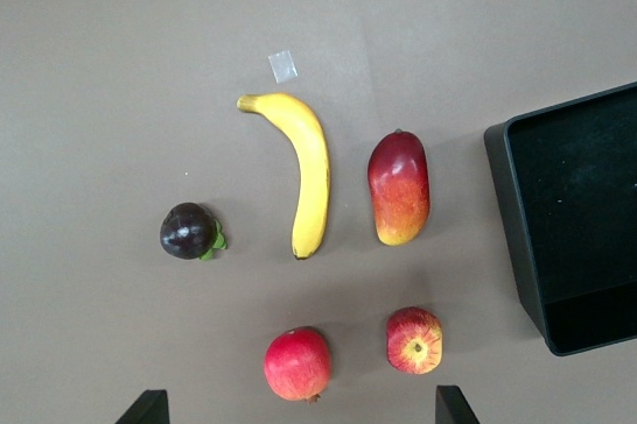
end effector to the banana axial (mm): 323
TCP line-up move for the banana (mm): left by 45 / up by 159
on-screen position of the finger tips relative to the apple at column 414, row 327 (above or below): below
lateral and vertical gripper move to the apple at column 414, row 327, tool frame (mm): right by 97 / down by 74
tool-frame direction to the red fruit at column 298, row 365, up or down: down
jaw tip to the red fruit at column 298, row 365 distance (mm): 341
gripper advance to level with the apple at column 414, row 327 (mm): 318
